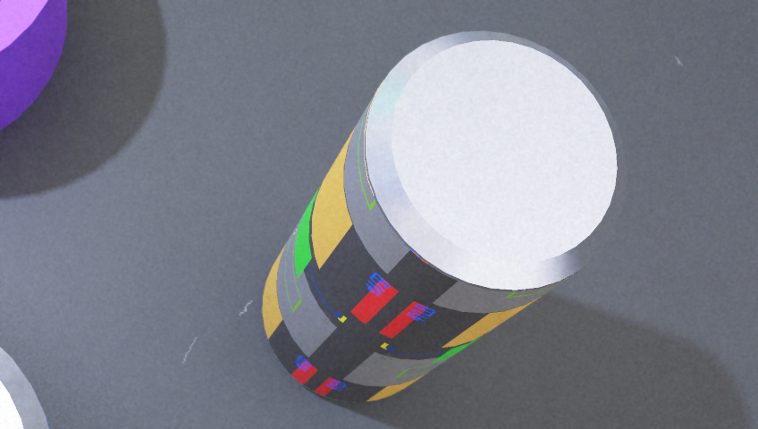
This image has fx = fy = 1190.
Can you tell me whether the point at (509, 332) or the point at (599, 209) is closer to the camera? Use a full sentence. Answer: Of the point at (509, 332) and the point at (599, 209), the one in front from the camera's view is the point at (599, 209).
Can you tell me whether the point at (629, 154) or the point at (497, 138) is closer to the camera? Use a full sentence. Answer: Of the point at (629, 154) and the point at (497, 138), the one in front from the camera's view is the point at (497, 138).
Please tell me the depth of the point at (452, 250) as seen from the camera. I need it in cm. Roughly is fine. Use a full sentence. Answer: The camera is separated from the point at (452, 250) by 22 centimetres.
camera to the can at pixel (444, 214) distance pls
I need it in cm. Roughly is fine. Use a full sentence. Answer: The can at pixel (444, 214) appears at a camera distance of 22 centimetres.
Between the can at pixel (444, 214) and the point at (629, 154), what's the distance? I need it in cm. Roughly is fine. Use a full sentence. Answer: Measured point to point, the can at pixel (444, 214) and the point at (629, 154) are 19 centimetres apart.
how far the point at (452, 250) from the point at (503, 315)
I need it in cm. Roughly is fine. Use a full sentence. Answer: The point at (503, 315) lies at a distance from the point at (452, 250) of about 3 centimetres.
